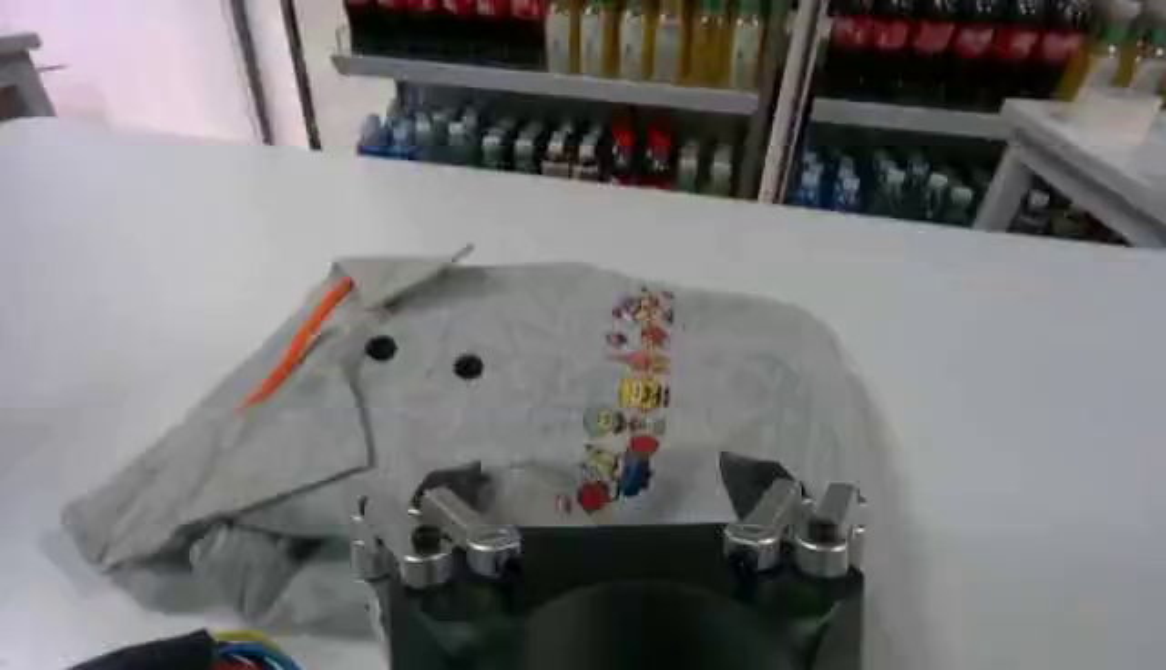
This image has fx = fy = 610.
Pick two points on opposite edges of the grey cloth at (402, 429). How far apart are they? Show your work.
Actual span: about 34.2 cm
Endpoints: (68, 529), (801, 311)
Span in the image = sqrt((801 - 68)^2 + (529 - 311)^2) = 765 px
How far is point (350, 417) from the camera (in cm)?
24.7
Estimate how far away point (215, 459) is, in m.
0.23
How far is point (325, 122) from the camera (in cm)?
201.9
